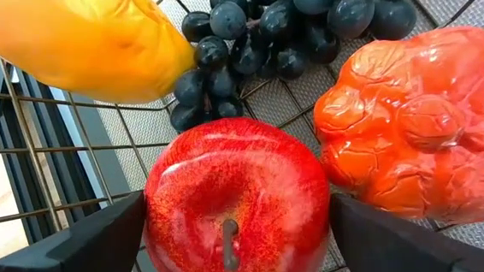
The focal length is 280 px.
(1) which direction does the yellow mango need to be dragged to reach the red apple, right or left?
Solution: Right.
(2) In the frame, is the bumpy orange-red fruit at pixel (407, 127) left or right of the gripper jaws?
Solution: Right.
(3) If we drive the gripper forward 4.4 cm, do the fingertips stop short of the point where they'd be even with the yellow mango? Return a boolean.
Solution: False
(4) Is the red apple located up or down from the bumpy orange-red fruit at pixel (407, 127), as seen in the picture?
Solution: Down.
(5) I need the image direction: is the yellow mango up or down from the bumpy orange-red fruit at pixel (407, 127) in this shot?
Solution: Up.
